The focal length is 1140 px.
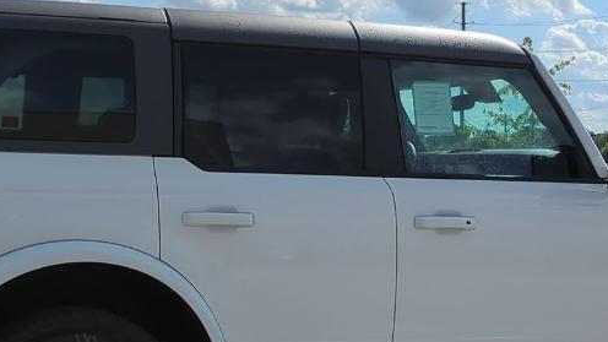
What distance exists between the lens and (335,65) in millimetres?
4921

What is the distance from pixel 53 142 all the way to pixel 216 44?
83 centimetres

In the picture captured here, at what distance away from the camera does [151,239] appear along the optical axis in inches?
171

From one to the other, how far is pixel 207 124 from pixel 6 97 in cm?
80

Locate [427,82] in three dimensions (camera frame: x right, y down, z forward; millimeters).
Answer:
(548, -392, 5107)

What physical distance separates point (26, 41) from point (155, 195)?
2.52 ft

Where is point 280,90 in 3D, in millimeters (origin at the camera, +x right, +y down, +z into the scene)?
(-100, -338, 4790)

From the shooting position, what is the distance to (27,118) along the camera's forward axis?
4319mm

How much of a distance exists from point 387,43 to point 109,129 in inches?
52.7

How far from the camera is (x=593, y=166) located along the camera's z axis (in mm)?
5290

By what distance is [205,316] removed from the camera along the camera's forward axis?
4428mm

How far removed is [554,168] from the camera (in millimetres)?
5244

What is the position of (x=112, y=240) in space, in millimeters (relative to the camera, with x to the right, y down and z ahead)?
(-725, 264, 4283)

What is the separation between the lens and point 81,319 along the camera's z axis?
4.25m

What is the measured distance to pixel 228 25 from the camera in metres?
4.78

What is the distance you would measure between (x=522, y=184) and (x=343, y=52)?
998 mm

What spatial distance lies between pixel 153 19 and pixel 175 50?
16 centimetres

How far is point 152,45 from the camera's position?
458cm
